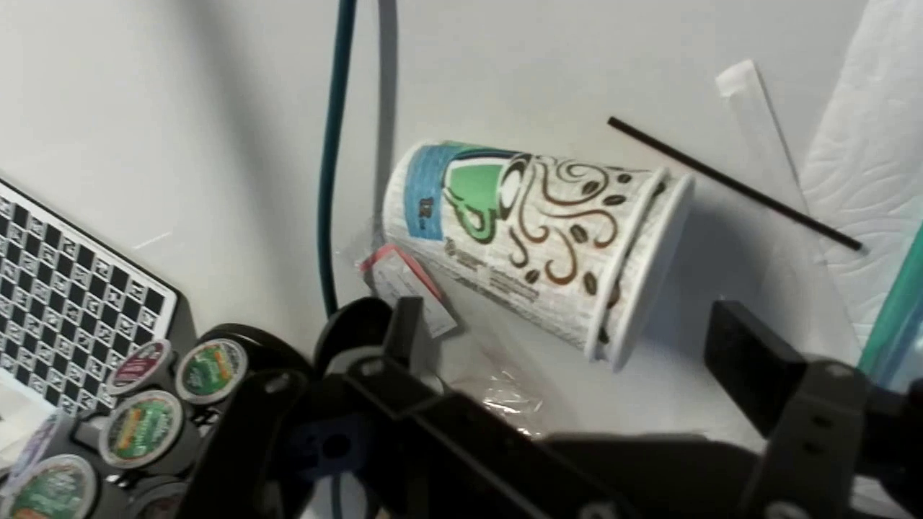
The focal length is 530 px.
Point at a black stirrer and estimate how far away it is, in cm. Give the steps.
Pixel: (735, 184)
Edges: (607, 119), (861, 249)
Size in pixels = √((861 − 607)² + (249 − 119)²) = 285 px
Physical size ≈ 12.1 cm
Distance from the camera = focal length × physical size / size in pixels = 530 × 12.1 / 285 = 22.5 cm
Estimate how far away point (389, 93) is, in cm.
28.5
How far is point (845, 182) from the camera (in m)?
0.216
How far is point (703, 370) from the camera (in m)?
0.284
